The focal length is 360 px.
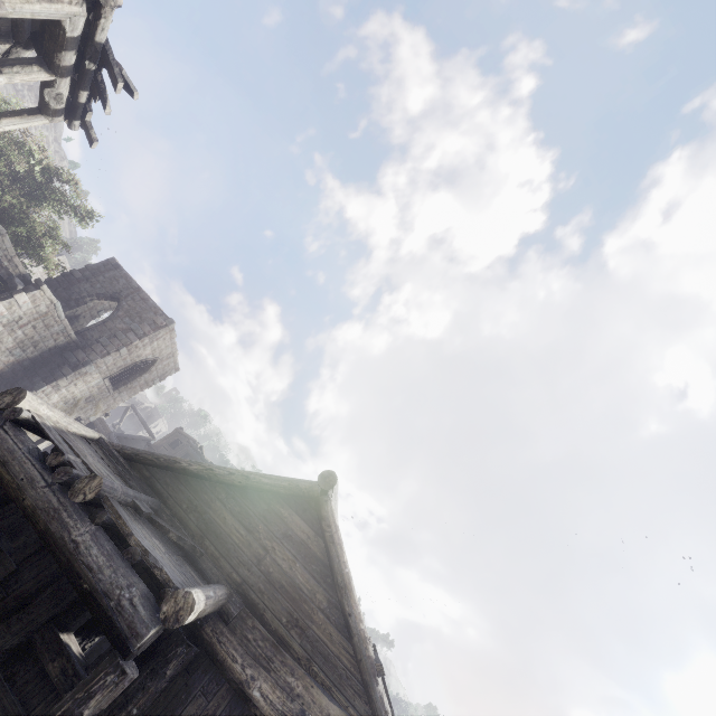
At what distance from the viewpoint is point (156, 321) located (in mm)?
21047

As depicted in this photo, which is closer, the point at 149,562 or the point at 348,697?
the point at 149,562

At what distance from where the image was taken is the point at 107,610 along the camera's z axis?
448cm

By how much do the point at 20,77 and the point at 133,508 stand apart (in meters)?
10.1

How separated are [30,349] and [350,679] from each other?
64.3 ft

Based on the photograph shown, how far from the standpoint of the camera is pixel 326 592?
6941 millimetres

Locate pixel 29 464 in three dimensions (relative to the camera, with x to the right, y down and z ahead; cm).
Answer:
(-490, 159, 534)

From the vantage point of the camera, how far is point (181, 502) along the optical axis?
7551 millimetres

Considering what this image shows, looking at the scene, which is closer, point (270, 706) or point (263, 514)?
point (270, 706)

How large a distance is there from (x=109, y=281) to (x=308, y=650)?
74.4ft

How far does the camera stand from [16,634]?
18.0 feet

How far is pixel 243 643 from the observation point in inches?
247

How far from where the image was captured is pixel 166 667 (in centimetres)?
565

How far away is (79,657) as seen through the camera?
581 cm

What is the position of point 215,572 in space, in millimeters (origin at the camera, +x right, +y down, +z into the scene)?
(-2719, 4084, 6824)

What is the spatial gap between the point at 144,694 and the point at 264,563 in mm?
2398

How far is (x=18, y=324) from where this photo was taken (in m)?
15.5

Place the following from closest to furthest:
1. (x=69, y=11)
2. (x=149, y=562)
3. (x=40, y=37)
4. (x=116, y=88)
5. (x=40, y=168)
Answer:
(x=149, y=562)
(x=69, y=11)
(x=116, y=88)
(x=40, y=37)
(x=40, y=168)

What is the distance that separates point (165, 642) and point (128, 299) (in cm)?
2024

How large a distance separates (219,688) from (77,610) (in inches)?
107

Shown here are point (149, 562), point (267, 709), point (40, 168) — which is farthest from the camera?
point (40, 168)

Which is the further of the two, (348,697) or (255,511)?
(255,511)

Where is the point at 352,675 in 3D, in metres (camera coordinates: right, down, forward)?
(-0.09, 5.58, 6.30)
